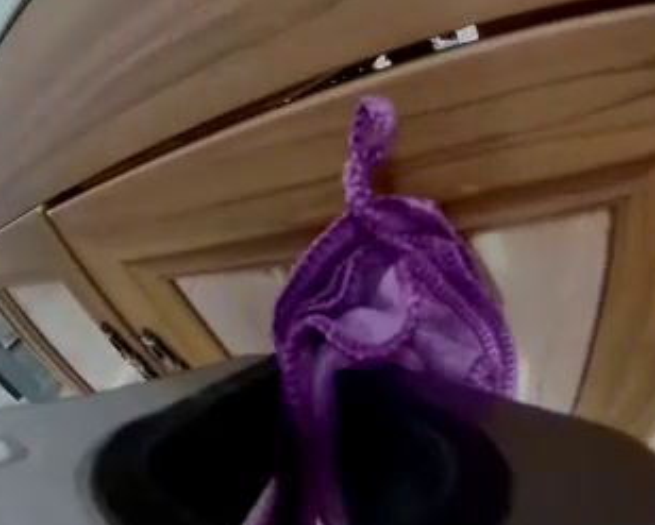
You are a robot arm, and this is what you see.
How far into the scene is the cloth seen at (392, 292), counting from the camera? [meters] No need to be exact. Answer in JSON.
Answer: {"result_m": 0.10}
When you look at this picture and think about how far things are from the camera, which would you say is nearer, the point at (445, 79) or the point at (553, 281)? Answer in JSON.
Answer: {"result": "point at (445, 79)"}
What's the depth to the point at (347, 77)? [meters] No need to be exact. Answer in JSON.
Answer: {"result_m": 0.07}
Determine whether the point at (230, 294) is positioned at a distance of less than 0.2 meters from the camera. Answer in JSON.
Answer: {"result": true}
Does the point at (94, 128) sit beyond the 0.06 meters mark from the camera? Answer in JSON.
Answer: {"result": true}
Depth to the point at (288, 120), please. [meters] No need to be exact. Answer in JSON.
Answer: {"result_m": 0.08}
Say the depth of the point at (462, 139). [meters] No need to be exact. Answer in JSON.
Answer: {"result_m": 0.08}
